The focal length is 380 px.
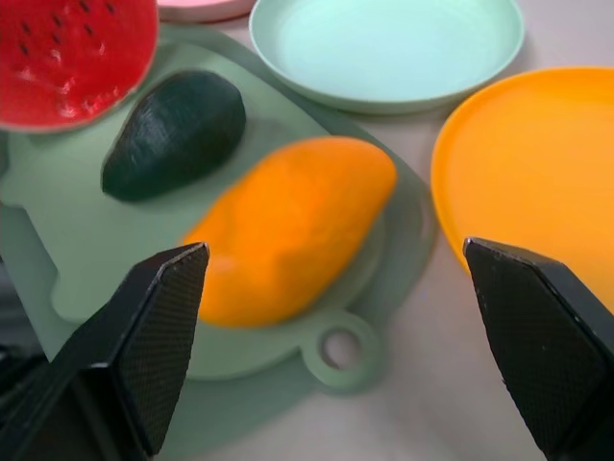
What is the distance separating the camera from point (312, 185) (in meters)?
0.15

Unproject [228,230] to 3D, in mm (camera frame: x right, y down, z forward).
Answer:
(-30, 0, 146)

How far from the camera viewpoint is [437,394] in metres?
0.16

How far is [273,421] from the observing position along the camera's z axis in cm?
15.7

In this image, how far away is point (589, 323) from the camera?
2.43 inches

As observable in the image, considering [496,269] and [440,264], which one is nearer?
[496,269]

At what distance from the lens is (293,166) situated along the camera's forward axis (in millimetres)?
157

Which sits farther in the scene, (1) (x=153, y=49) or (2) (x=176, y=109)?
(1) (x=153, y=49)

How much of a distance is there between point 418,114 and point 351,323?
147 millimetres

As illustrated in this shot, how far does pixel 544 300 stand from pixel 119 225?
0.691 ft

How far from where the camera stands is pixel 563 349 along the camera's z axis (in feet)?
0.21

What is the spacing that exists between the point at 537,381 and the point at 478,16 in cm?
30.4

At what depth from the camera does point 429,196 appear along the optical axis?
0.692 feet

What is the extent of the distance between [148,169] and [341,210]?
10.7 cm

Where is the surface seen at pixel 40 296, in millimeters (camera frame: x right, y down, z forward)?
(-140, 35, 195)

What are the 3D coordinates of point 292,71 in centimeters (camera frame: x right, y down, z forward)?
(-1.0, -11.4, 27.1)

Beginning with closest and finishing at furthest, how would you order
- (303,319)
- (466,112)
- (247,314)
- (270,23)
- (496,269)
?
(496,269), (247,314), (303,319), (466,112), (270,23)

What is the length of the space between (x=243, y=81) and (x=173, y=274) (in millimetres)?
230

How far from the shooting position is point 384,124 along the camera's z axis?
0.24 metres

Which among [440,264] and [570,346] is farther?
[440,264]

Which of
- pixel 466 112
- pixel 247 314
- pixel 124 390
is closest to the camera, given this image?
pixel 124 390

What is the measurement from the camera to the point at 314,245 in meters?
0.15

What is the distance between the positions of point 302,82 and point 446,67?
0.10 m
